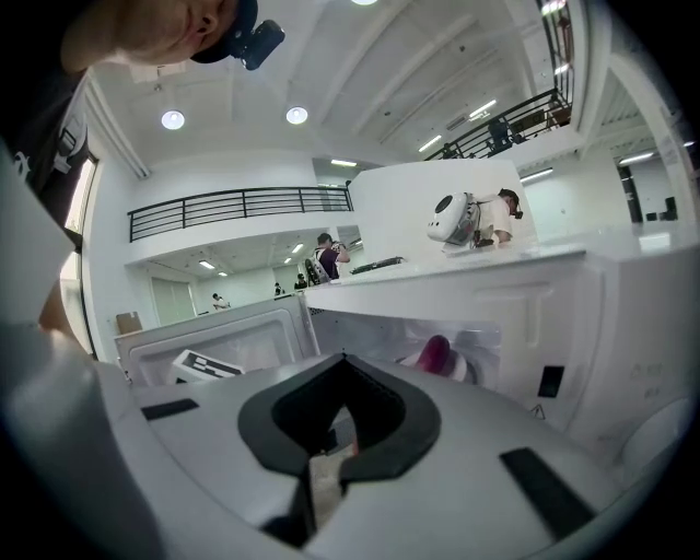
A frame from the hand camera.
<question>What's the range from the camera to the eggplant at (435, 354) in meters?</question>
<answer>0.25 m</answer>
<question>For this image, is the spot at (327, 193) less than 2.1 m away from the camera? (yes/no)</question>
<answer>no</answer>
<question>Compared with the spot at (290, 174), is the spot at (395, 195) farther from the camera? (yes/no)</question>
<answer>no</answer>
